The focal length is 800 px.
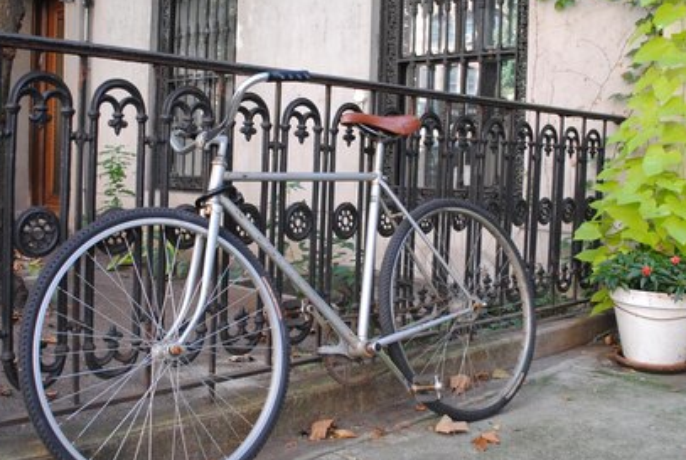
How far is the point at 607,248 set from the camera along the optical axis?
448cm

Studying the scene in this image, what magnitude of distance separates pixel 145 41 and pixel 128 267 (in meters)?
6.17

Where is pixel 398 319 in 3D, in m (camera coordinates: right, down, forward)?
(0.24, 0.38, 3.48)

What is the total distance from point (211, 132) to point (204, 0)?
6.25 m

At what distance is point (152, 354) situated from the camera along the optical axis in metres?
2.35

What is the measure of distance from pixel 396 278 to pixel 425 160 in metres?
3.02

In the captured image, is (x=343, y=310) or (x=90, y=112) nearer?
(x=90, y=112)

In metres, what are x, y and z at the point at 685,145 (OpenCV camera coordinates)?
(1.79, -0.44, 4.24)

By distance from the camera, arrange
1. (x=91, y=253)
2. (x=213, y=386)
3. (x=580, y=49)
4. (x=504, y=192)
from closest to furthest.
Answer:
(x=91, y=253), (x=213, y=386), (x=504, y=192), (x=580, y=49)

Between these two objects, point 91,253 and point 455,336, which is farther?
point 455,336

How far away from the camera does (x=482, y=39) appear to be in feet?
19.6

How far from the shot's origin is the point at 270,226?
10.0 feet

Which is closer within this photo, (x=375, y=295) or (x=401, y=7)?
(x=375, y=295)

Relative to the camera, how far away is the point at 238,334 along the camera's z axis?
9.44ft

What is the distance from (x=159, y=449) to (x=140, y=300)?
487 millimetres

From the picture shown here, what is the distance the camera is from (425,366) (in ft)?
11.2

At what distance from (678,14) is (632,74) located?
69 cm

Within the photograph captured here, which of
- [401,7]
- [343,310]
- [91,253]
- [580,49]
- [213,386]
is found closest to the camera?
[91,253]

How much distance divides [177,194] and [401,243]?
5.43 m

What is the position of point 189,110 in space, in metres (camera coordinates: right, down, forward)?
(-0.54, -0.42, 2.76)

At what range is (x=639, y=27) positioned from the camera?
437 cm

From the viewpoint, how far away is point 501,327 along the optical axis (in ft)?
13.8

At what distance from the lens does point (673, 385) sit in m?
3.92
